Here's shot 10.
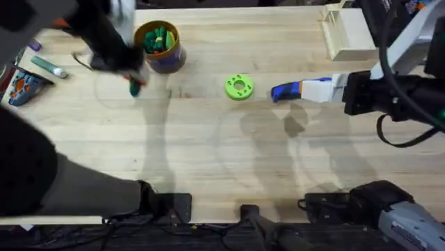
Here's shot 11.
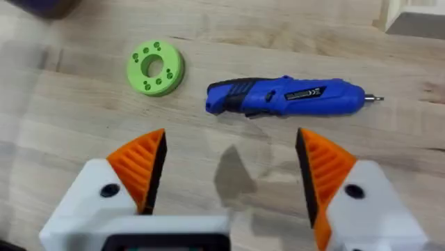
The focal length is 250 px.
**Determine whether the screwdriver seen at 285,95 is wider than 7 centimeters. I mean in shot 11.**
No.

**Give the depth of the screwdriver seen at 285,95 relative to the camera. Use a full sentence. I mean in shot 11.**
The screwdriver seen at 285,95 appears at a camera distance of 32.0 centimeters.

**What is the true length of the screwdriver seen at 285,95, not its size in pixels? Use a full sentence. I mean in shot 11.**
In the real world, the longest dimension of the screwdriver seen at 285,95 is about 19.8 centimeters.

